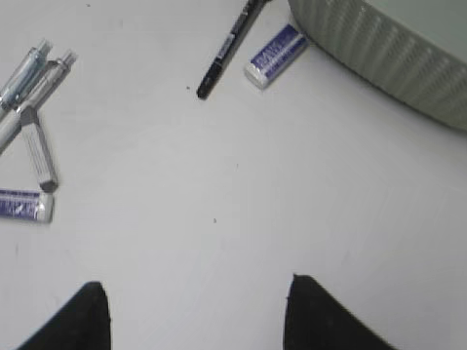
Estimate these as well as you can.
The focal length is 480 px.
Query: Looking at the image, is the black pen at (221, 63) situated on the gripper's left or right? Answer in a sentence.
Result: Relative to my fingers, the black pen at (221, 63) is on my right.
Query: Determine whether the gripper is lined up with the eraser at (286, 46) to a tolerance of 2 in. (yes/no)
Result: no
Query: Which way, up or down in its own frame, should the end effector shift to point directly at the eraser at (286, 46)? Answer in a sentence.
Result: For pointing at the eraser at (286, 46), the required vertical shift in the gripper's frame is up.
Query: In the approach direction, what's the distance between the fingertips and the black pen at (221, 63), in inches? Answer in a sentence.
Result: Along the gripper's pointing direction, the black pen at (221, 63) lies ahead of the fingertips by 10.8 in.
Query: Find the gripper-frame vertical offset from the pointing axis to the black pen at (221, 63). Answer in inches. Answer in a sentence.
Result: For the arm to point straight at the black pen at (221, 63), its up/down shift in the tool frame is 1.1 in up.
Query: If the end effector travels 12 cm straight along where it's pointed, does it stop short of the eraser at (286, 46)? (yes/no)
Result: yes
